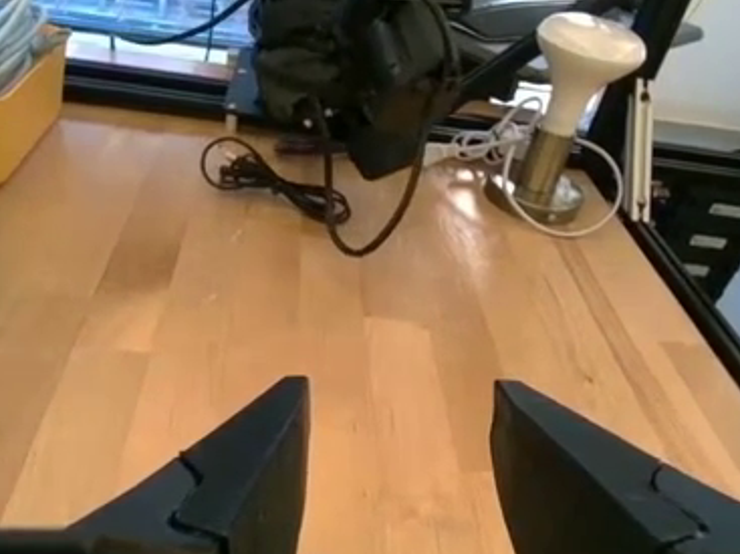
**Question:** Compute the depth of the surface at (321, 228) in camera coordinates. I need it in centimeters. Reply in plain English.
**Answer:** It's about 56.0 cm away.

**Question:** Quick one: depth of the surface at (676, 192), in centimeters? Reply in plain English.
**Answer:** Looks like 78.4 cm.

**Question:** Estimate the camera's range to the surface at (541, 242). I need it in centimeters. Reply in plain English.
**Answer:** Looks like 61.3 cm.

